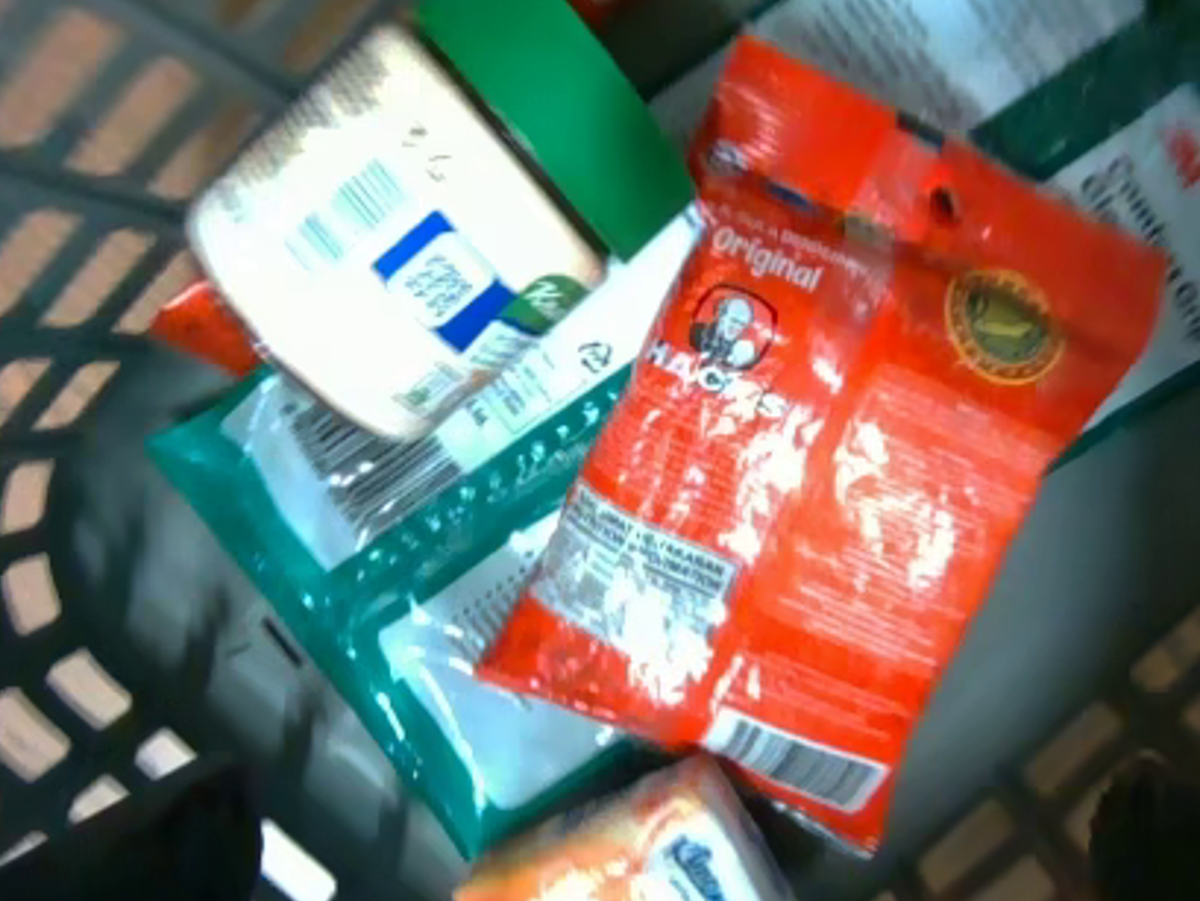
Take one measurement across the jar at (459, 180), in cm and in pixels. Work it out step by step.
Actual size ≈ 8.2 cm
Edges: (265, 356), (603, 51)
Size in the image = sqrt((603 - 265)^2 + (356 - 51)^2) = 455 px
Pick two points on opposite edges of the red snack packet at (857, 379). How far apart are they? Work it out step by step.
Actual size ≈ 15.0 cm
Edges: (696, 740), (962, 146)
Size in the image = sqrt((962 - 696)^2 + (740 - 146)^2) = 651 px
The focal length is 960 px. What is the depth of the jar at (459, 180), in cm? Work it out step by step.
Depth = focal length * actual size / size in the image = 960 * 8.2 / 455 = 17.3 cm
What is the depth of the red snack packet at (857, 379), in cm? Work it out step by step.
Depth = focal length * actual size / size in the image = 960 * 15.0 / 651 = 22.1 cm
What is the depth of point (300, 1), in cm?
17.9
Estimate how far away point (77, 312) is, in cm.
20.1
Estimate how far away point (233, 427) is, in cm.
24.1
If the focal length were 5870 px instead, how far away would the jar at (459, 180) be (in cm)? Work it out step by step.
Depth = focal length * actual size / size in the image = 5870 * 8.2 / 455 = 105.8 cm
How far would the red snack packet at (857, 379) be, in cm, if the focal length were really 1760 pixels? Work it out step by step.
Depth = focal length * actual size / size in the image = 1760 * 15.0 / 651 = 40.6 cm
